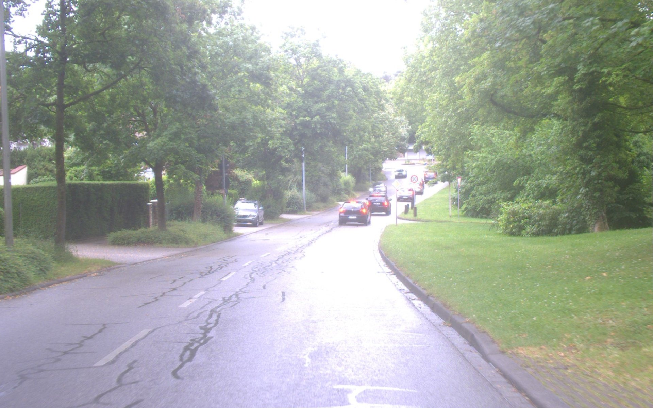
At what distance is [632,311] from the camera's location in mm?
12401

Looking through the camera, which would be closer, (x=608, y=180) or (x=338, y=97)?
(x=608, y=180)

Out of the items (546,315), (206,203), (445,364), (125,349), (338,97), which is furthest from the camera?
(338,97)

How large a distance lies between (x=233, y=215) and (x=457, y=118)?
49.4 ft

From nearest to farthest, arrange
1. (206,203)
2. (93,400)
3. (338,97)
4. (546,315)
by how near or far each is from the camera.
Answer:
(93,400) → (546,315) → (206,203) → (338,97)

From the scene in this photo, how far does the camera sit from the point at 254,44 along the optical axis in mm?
43441

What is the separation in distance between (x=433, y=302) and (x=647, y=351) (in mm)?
6824

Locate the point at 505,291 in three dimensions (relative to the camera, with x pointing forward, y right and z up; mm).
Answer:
(15604, 2427, -1218)

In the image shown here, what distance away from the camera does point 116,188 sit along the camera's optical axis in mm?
51296

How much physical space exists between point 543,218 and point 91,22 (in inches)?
737

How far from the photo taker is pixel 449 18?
62.9 metres

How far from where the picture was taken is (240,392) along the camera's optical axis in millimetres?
8983

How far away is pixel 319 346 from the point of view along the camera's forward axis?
38.8 feet

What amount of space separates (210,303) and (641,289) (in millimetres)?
6326

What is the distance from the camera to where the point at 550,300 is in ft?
45.6

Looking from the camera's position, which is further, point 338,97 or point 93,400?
point 338,97

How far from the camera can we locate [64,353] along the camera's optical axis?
11633mm

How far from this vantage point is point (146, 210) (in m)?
56.7

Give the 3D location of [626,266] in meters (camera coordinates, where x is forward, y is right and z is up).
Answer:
(16.21, 4.21, -0.92)

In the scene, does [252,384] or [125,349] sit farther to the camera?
[125,349]

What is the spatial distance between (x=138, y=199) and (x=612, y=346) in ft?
150

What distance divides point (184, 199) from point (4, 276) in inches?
1364

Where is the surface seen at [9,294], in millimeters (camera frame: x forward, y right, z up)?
(20380, -5514, -1647)
